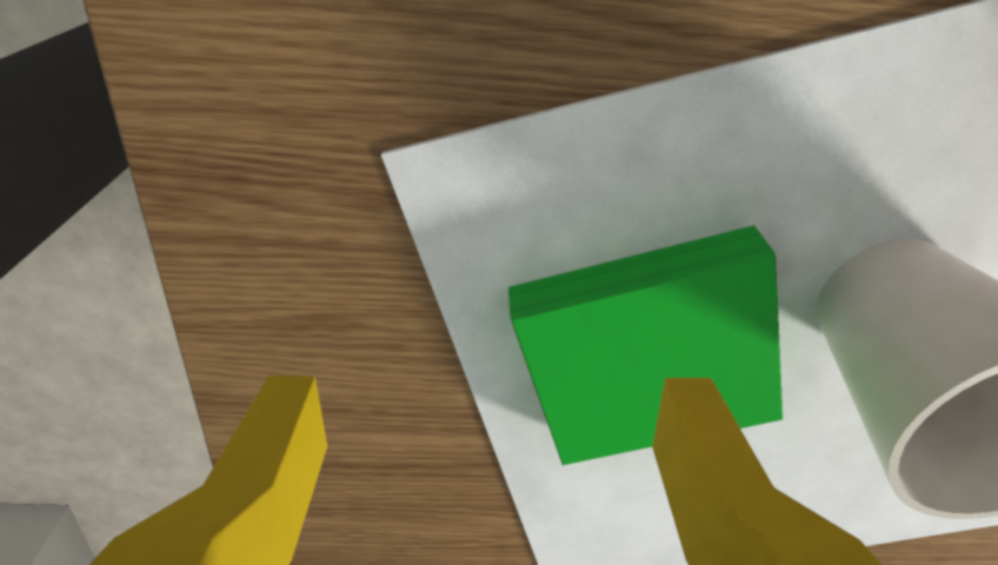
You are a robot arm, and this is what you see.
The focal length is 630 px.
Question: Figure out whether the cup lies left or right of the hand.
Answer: right

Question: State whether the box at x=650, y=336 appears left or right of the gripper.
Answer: right

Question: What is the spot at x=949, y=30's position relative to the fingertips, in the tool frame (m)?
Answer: 0.14 to the right, 0.06 up and 0.11 forward

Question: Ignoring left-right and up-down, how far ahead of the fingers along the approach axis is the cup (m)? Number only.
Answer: 0.06

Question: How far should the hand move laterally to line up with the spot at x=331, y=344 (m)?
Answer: 0.07 to the left

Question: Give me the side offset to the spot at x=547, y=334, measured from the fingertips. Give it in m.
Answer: 0.02 to the right

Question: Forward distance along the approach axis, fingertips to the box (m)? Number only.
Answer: 0.09

